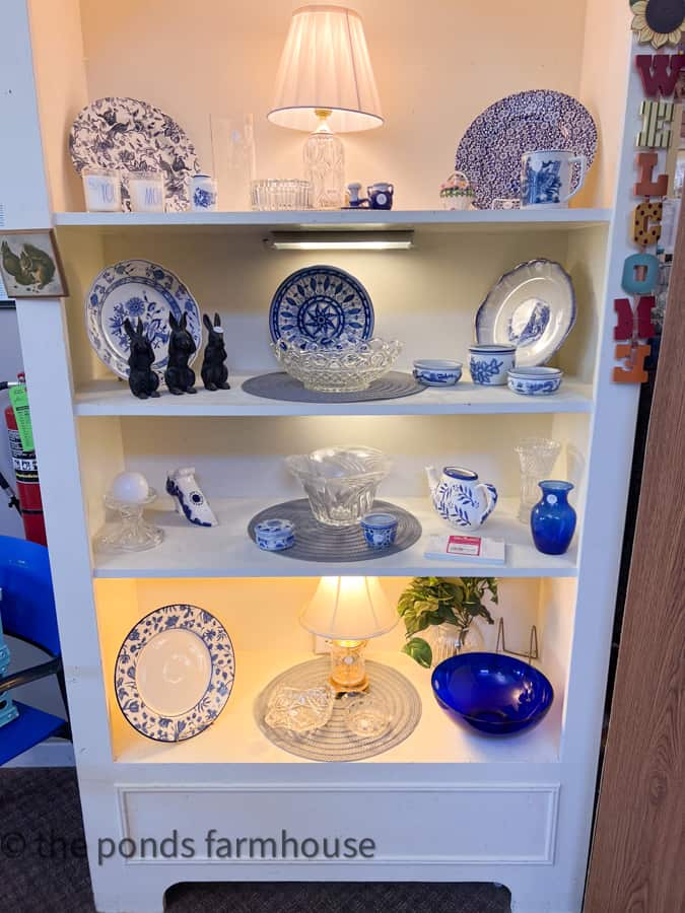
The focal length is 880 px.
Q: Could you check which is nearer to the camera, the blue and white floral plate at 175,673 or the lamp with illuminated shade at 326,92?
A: The lamp with illuminated shade.
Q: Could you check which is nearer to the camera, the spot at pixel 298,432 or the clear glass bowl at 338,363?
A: The clear glass bowl at 338,363.
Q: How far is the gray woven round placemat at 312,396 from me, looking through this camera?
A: 171.7cm.
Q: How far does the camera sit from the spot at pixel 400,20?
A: 178.9cm.
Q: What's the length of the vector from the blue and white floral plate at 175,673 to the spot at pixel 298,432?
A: 60.4cm.
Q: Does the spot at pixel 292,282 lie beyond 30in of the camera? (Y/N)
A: Y.
